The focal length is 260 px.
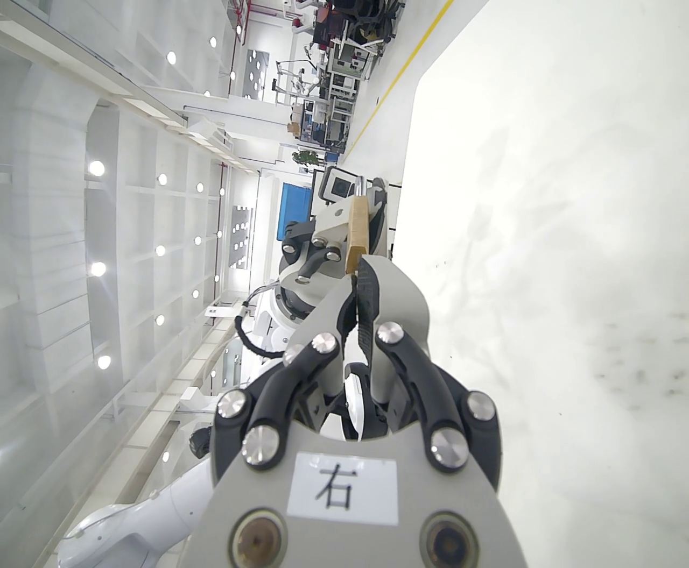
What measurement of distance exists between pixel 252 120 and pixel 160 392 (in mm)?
5274

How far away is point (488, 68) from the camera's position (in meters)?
0.29

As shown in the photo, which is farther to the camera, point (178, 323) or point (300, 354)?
point (178, 323)

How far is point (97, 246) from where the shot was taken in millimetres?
3285

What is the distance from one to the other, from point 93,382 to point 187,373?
1637 millimetres

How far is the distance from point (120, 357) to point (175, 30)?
536.5cm

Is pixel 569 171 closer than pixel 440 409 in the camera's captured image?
No

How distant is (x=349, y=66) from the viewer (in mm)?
4479

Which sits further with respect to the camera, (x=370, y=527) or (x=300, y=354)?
(x=300, y=354)

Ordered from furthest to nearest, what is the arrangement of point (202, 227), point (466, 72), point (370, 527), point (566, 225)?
point (202, 227), point (466, 72), point (566, 225), point (370, 527)

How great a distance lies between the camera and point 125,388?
3.69 m

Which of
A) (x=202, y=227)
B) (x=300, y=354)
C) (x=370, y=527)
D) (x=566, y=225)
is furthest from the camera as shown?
(x=202, y=227)

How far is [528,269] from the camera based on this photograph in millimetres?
216

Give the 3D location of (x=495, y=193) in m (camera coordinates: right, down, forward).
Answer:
(0.158, -0.081, 0.266)

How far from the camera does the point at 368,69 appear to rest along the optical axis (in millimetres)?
4542

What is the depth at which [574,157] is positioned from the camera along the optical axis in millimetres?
182

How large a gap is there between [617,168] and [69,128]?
4.57m

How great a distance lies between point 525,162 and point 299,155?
6.39m

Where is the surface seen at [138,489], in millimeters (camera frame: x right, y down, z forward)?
(-2850, 3026, 3199)

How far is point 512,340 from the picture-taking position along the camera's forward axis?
0.23 meters

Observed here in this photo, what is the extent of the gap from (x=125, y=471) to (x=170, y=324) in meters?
2.42

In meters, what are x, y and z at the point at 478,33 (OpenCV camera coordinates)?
(0.172, -0.304, 0.310)

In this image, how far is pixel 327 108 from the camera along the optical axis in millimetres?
5317
